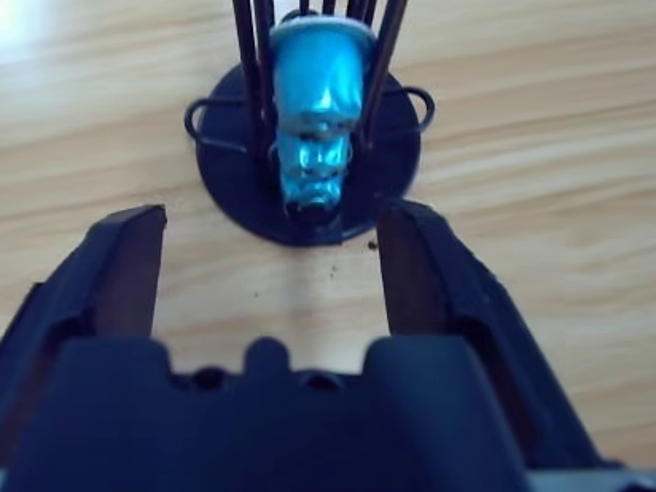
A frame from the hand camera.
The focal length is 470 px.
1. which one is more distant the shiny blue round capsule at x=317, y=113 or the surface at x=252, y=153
surface at x=252, y=153
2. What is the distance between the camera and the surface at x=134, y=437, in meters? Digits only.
0.048
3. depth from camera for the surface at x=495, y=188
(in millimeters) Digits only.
240
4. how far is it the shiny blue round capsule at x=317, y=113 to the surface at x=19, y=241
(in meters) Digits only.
0.172
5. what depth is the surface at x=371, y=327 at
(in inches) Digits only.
8.6
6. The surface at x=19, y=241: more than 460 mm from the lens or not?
no
